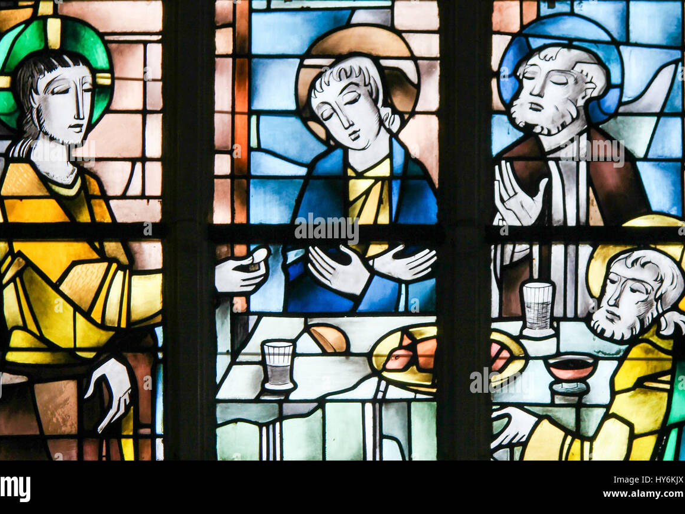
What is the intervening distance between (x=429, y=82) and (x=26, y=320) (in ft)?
6.91

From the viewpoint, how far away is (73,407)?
13.6 feet

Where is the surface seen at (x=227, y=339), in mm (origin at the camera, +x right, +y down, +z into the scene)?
(-511, 366, 4234)

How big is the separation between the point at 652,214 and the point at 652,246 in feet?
0.49

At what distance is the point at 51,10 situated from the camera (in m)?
4.40

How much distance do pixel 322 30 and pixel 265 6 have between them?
0.29 m

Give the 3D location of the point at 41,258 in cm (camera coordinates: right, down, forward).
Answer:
(-134, 1, 425)

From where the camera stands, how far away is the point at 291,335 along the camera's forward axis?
4243 mm

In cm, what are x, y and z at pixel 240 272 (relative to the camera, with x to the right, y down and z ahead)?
(-46, 7, 426)

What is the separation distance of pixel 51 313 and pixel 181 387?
68cm

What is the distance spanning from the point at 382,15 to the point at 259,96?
0.69 m

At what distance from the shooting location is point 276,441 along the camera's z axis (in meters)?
4.18

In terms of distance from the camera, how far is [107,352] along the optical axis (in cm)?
420

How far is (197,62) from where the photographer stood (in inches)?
168

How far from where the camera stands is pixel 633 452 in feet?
13.7

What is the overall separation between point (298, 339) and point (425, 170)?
957 millimetres

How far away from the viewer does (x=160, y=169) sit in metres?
4.31

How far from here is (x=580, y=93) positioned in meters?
4.39
